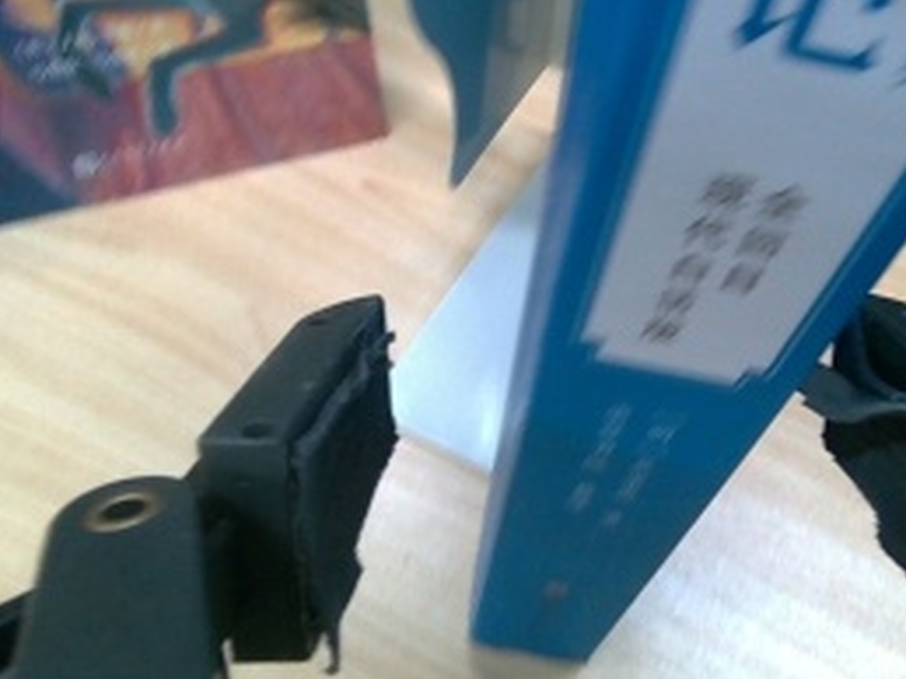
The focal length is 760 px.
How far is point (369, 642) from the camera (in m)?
0.171
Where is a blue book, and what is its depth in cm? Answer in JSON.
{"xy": [830, 12], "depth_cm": 4.9}
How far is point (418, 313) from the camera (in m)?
0.229
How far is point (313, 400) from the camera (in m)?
0.074
